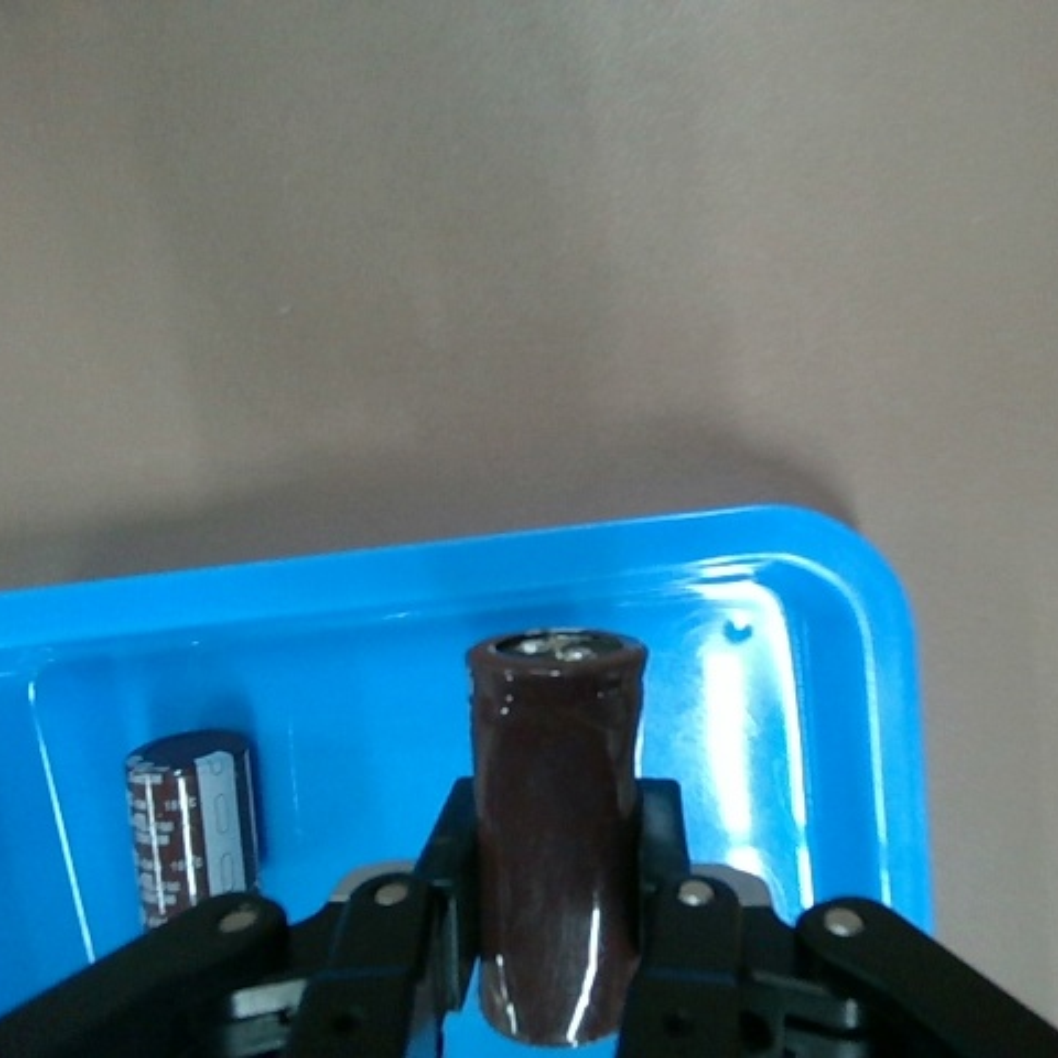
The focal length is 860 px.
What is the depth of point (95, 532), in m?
0.234
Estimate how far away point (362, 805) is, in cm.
24.3
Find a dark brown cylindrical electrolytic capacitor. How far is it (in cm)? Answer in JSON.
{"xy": [554, 847], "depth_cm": 13.0}
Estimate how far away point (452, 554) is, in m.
0.203
